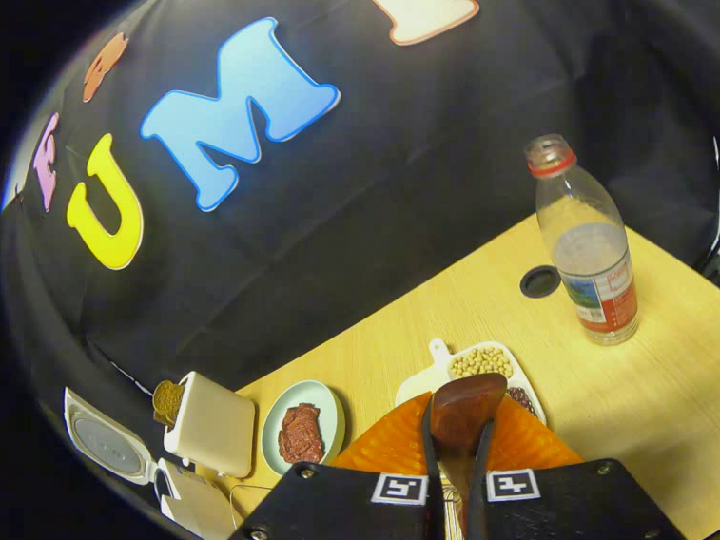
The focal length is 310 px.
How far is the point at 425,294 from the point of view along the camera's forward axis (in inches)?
19.77

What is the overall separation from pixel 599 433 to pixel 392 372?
0.955ft

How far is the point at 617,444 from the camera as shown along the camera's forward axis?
14.2 cm

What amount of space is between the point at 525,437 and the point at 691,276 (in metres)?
0.32

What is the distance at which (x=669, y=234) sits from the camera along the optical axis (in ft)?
1.42

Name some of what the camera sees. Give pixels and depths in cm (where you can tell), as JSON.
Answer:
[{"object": "water bottle", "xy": [588, 247]}, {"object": "wooden spoon", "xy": [464, 409], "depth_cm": 8.5}]

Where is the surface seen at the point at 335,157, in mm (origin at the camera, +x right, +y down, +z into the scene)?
(-54, -224, 514)

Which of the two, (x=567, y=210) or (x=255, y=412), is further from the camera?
(x=255, y=412)

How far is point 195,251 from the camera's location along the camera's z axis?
2.002ft

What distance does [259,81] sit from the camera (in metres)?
0.45

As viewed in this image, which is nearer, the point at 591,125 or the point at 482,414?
the point at 482,414

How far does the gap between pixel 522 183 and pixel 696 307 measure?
0.41m

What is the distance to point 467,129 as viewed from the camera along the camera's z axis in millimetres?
461

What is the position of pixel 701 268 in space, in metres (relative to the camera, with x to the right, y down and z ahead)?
(0.793, 0.003, 0.381)

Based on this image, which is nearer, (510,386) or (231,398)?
(510,386)

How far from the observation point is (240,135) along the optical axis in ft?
1.64

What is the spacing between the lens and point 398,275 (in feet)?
2.05

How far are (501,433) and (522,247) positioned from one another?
40.5 cm
